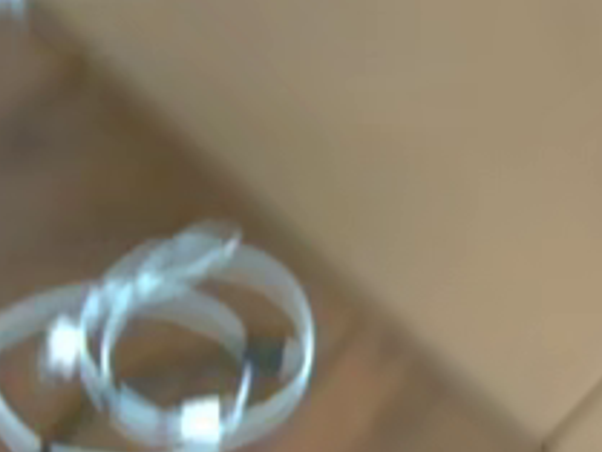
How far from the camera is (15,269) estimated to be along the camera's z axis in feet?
1.718

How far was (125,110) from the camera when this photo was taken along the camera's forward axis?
587 mm

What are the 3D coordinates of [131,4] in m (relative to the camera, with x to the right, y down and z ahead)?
(-0.083, -0.114, 0.527)

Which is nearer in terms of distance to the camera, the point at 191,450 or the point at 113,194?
the point at 191,450

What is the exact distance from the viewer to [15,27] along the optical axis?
61.5 centimetres

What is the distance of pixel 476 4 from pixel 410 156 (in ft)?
0.326

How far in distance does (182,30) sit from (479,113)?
0.195 m

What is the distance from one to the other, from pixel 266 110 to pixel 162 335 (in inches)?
5.01

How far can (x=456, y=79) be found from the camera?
0.359 metres

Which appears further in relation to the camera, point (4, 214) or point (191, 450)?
point (4, 214)

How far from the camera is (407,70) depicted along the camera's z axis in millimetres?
379

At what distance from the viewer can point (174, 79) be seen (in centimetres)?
54.2

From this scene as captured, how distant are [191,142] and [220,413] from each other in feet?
0.552

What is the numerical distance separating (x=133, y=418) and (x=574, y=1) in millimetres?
301

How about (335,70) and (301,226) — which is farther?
(301,226)

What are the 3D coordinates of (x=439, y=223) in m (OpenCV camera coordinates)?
(0.063, -0.002, 0.425)

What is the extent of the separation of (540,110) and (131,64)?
301 mm

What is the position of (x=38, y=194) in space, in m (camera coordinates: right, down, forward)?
(-0.134, -0.016, 0.551)

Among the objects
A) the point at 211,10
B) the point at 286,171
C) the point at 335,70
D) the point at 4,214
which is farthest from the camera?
the point at 4,214

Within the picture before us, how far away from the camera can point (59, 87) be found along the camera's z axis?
1.944ft

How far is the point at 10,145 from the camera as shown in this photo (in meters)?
0.567

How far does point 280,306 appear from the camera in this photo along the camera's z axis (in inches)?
20.51

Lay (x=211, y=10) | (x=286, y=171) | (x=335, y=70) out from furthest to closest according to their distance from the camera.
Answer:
(x=286, y=171)
(x=211, y=10)
(x=335, y=70)
